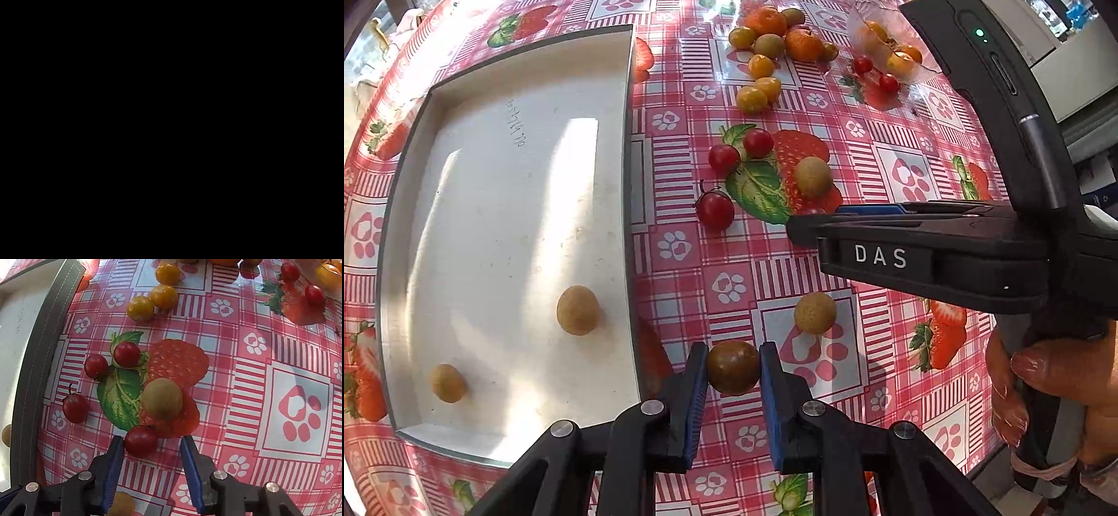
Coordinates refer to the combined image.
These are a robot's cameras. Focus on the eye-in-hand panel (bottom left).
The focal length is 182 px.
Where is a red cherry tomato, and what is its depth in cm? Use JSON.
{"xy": [141, 440], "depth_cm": 12.1}
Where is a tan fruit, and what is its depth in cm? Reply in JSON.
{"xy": [121, 507], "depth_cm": 11.9}
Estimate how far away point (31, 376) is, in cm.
14.0
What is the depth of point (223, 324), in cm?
13.1
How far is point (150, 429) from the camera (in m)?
0.127
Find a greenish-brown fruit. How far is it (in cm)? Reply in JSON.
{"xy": [162, 398], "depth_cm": 11.4}
